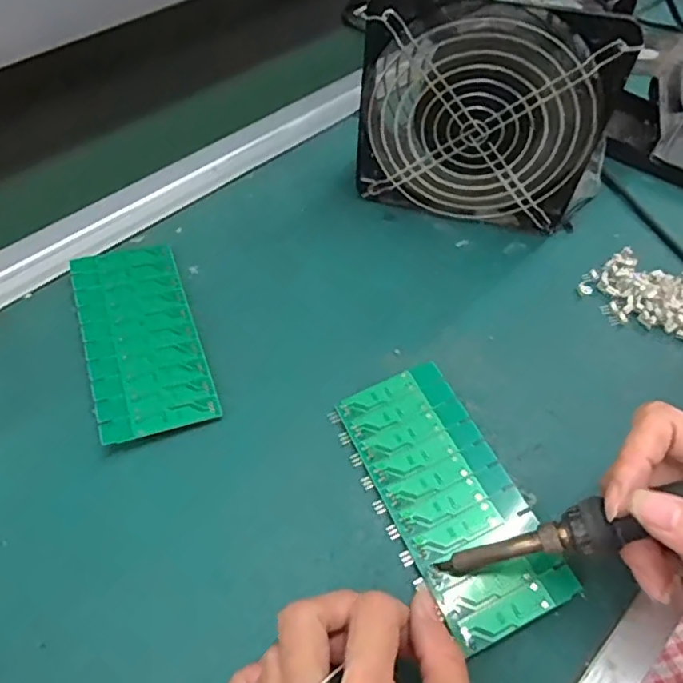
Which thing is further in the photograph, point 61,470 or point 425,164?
point 425,164

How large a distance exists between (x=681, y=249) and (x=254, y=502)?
13.50 inches

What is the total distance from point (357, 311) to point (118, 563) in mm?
198

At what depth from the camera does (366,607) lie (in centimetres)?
21.8

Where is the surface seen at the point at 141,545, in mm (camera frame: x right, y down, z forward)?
(-98, 100, 278)

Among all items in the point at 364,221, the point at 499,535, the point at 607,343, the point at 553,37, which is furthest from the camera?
the point at 364,221

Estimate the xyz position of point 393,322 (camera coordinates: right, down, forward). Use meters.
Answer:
(0.033, -0.012, 0.365)

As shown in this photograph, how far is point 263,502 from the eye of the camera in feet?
0.966

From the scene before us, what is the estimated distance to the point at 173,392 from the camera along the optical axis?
319mm

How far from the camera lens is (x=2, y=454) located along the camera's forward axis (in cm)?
30.0

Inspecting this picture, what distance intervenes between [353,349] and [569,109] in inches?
7.56

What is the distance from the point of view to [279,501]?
29.5 cm

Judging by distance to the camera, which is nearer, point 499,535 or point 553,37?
point 499,535

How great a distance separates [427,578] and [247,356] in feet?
0.526

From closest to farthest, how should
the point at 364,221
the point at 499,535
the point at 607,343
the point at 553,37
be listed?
the point at 499,535
the point at 553,37
the point at 607,343
the point at 364,221

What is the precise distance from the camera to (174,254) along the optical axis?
38.6cm

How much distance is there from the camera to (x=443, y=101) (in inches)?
13.56

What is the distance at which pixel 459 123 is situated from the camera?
354 millimetres

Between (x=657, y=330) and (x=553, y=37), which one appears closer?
(x=553, y=37)

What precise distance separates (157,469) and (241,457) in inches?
1.71

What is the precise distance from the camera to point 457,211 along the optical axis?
41.2cm

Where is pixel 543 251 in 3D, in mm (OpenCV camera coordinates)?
(144, -64, 404)

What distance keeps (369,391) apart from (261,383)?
6.4 cm
